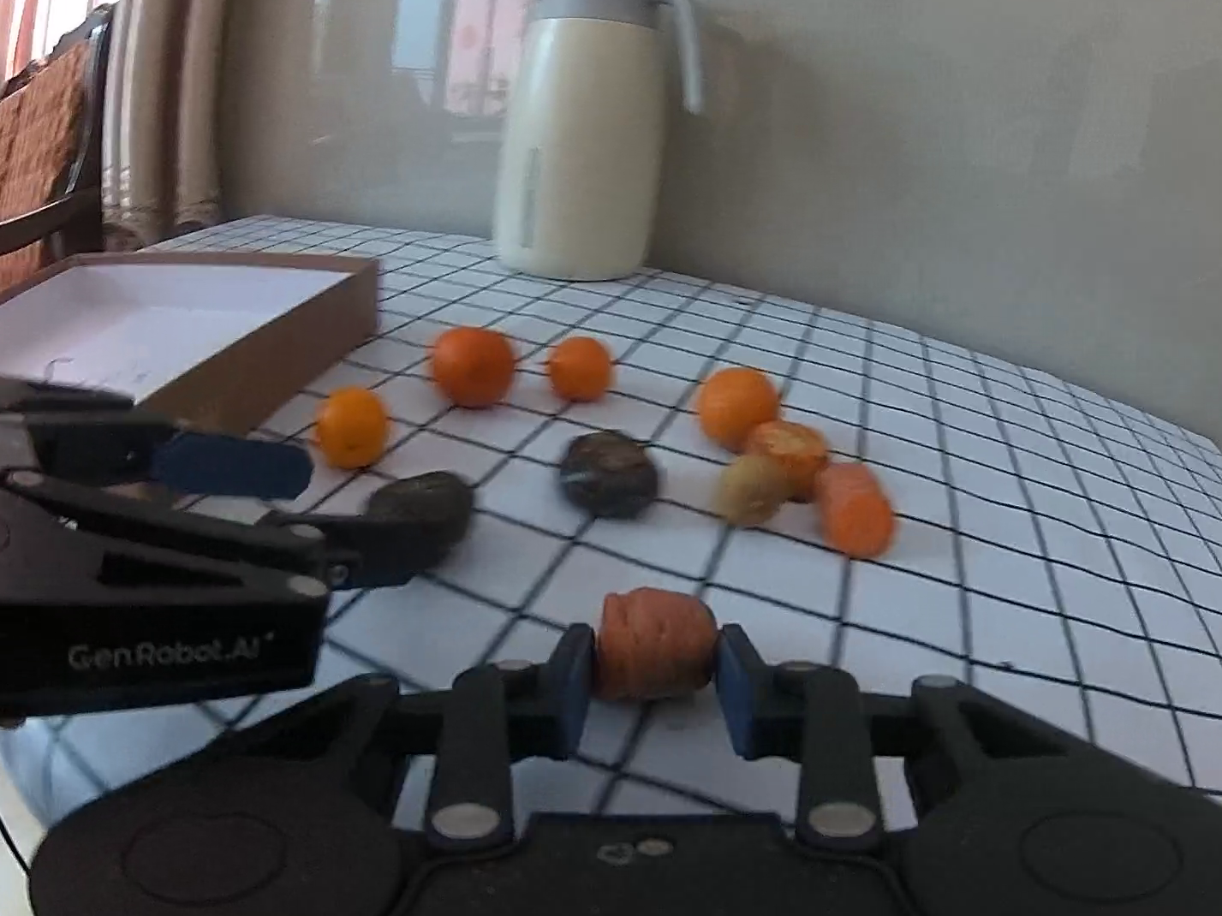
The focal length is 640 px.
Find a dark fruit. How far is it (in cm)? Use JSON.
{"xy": [607, 475], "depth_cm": 22.8}
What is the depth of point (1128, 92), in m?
0.36
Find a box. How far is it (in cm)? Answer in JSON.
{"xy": [174, 340], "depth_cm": 31.7}
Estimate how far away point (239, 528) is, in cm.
10.5
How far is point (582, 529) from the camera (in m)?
0.23
